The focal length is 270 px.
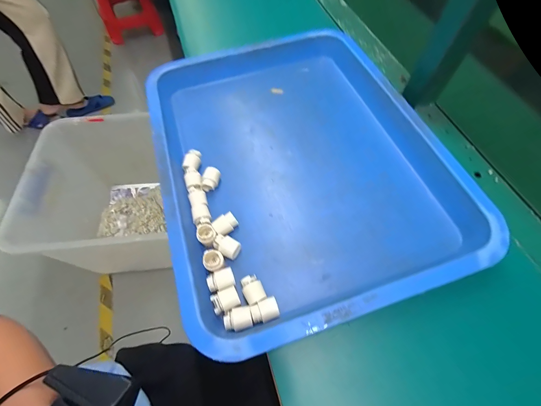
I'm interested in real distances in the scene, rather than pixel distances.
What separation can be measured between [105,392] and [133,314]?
42.61 inches

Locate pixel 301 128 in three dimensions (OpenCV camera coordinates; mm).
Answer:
(46, -111, 399)

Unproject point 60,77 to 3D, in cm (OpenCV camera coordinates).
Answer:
(-103.5, -62.1, 132.7)

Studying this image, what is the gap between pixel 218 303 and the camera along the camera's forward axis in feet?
0.88

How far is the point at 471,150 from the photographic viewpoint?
14.96 inches

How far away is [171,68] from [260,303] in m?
0.38

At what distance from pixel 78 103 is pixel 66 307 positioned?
107.1 cm

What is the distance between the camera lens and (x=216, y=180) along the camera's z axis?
34.1 centimetres

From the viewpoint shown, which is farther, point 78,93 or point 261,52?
point 78,93

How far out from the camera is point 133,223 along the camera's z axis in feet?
3.32

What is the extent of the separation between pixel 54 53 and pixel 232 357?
1.63 meters

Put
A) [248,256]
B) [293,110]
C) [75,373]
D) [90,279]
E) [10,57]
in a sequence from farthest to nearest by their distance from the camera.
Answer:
[10,57] → [90,279] → [293,110] → [248,256] → [75,373]

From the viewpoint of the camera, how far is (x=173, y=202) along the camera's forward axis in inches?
12.07

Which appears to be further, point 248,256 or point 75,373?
point 248,256

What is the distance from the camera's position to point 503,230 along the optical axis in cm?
27.6

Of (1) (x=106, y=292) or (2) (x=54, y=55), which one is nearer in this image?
(1) (x=106, y=292)

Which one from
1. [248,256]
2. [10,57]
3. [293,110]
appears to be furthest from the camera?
[10,57]

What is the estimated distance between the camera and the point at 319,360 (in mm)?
405

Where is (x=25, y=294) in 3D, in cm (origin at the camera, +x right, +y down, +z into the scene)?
(-84.7, 31.5, 92.7)

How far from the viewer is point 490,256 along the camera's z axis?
0.26 meters

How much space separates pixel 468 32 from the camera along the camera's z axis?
0.32 metres

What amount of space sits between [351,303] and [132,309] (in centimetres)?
116.9

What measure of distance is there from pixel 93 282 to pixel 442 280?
1141 millimetres
